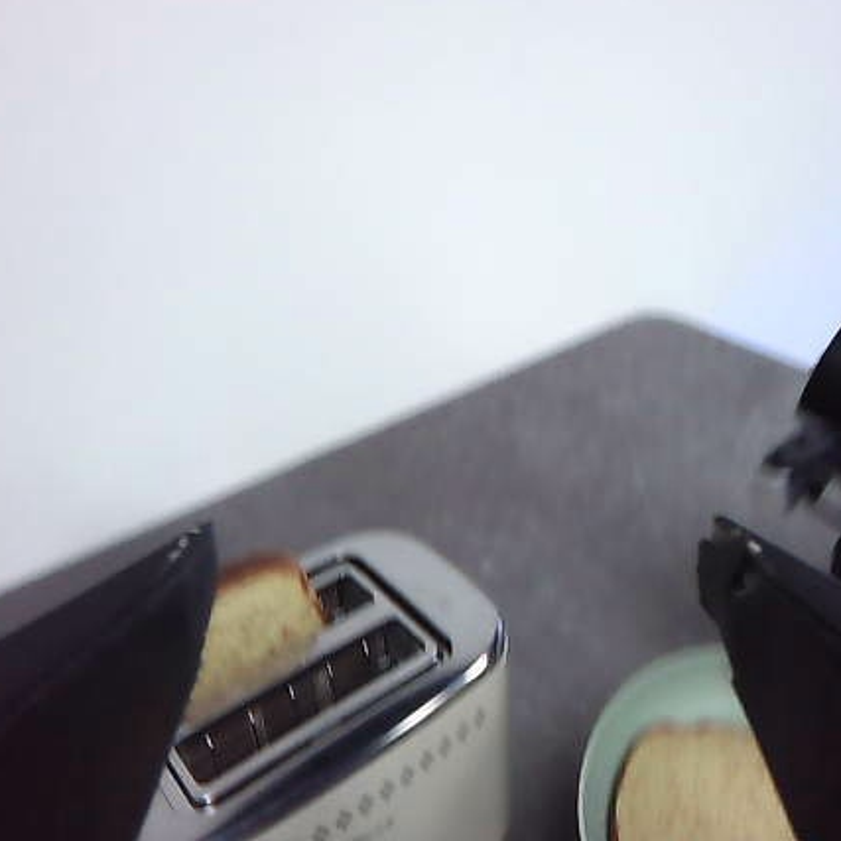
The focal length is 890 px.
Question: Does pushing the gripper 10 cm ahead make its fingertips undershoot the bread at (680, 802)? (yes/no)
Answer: yes

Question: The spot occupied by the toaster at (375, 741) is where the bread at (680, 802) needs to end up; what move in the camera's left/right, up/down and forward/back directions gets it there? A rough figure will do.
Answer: left: 16 cm, up: 4 cm and back: 2 cm

